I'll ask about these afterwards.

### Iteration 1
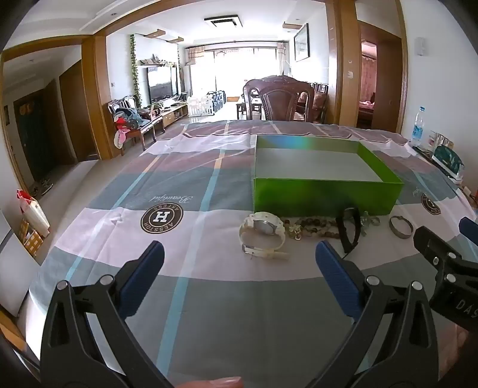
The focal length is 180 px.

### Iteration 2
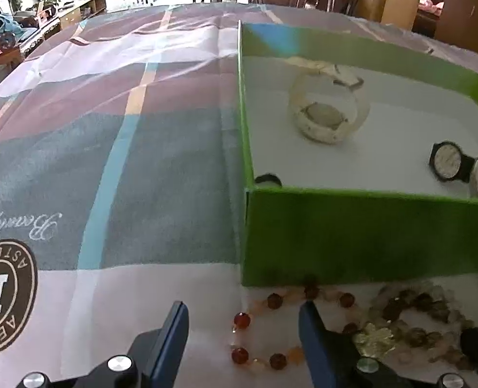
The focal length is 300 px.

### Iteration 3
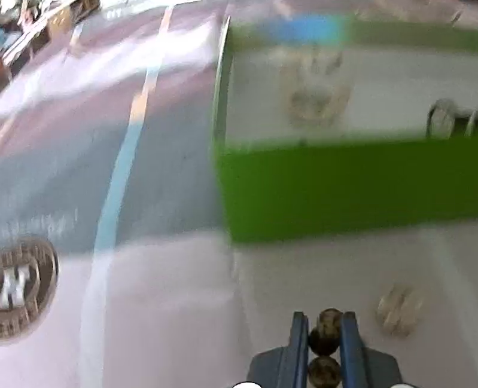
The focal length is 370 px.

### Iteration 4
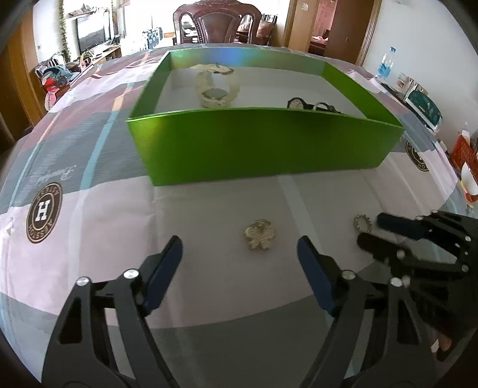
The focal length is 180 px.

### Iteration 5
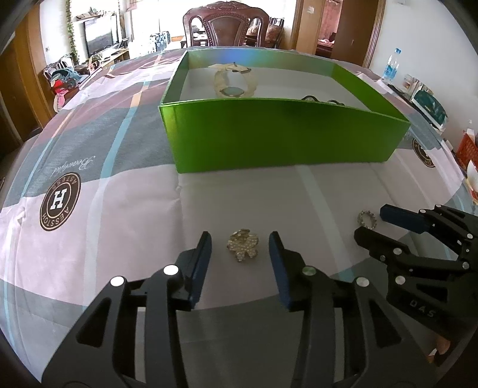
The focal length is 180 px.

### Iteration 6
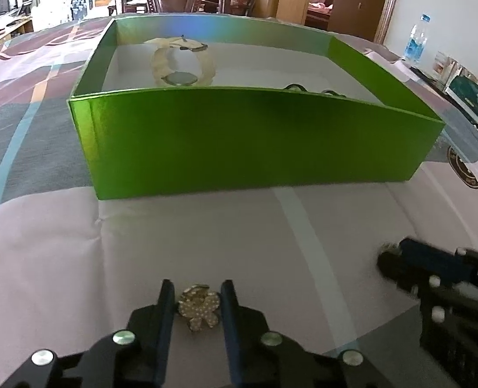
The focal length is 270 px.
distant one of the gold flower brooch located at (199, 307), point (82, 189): Point (82, 189)
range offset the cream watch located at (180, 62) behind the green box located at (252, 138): 8.8 centimeters
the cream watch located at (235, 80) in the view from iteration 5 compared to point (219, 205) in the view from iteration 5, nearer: Point (219, 205) in the view from iteration 5
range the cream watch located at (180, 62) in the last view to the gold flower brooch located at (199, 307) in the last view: 21.8 centimeters
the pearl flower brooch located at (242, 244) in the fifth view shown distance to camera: 12.8 centimeters
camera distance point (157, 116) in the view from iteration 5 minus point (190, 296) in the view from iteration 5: 15.8 centimeters
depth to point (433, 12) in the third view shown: 55.7 centimeters
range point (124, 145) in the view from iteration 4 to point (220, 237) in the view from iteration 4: 15.6 centimeters
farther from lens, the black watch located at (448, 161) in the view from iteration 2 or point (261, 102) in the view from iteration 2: Point (261, 102) in the view from iteration 2
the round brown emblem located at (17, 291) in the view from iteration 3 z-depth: 21.5 centimeters
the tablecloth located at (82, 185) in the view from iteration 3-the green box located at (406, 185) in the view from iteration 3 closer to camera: The green box
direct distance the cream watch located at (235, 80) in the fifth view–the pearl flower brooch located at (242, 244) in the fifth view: 20.6 centimeters
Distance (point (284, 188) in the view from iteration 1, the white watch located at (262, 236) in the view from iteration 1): 7.5 centimeters
